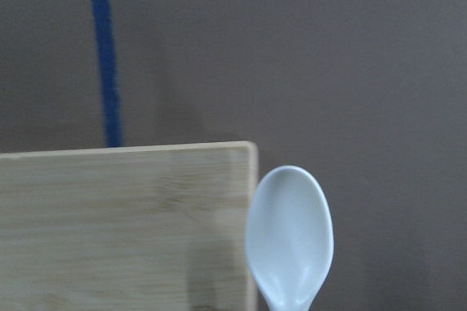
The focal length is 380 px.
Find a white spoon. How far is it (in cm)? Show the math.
Position in the image: (289, 237)
Endpoints: (246, 248), (332, 248)
Size in the image = 332 - 246 = 86 px
Actual size: about 3.5 cm
Depth = focal length * actual size / size in the image = 380 * 3.5 / 86 = 15.5 cm
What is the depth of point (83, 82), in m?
0.213
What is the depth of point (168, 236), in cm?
20.2
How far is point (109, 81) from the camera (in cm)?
21.4
